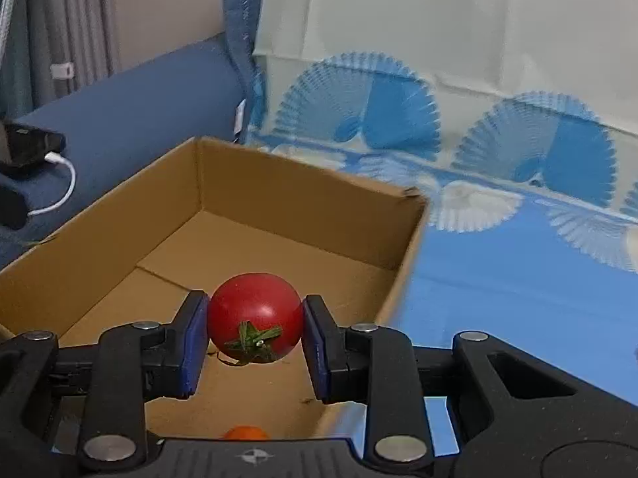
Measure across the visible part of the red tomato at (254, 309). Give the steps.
Physical size ≈ 2.5 cm
Edges: (251, 272), (259, 364)
Apparent size = √((259 − 251)² + (364 − 272)²) = 92 px
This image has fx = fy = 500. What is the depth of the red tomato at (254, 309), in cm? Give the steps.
Distance from the camera = focal length × physical size ÷ apparent size = 500 × 2.5 ÷ 92 = 13.6 cm
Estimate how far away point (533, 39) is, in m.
0.63
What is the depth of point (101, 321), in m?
0.47
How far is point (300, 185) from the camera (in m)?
0.55
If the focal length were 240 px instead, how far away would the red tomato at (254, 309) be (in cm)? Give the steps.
Distance from the camera = focal length × physical size ÷ apparent size = 240 × 2.5 ÷ 92 = 6.5 cm
